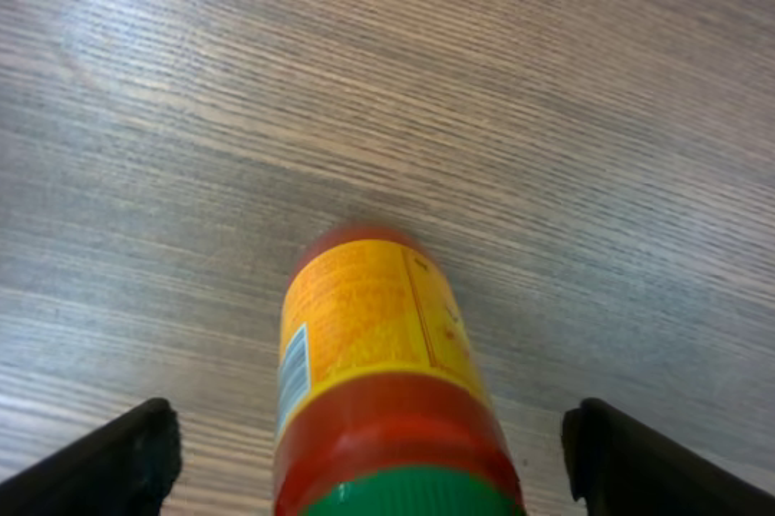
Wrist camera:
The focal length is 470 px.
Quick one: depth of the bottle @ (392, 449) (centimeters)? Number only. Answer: 7.3
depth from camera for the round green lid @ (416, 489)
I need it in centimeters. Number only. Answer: 6.7
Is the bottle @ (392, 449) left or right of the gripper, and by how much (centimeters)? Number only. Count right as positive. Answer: 0.3
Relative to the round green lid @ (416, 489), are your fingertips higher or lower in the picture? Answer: higher
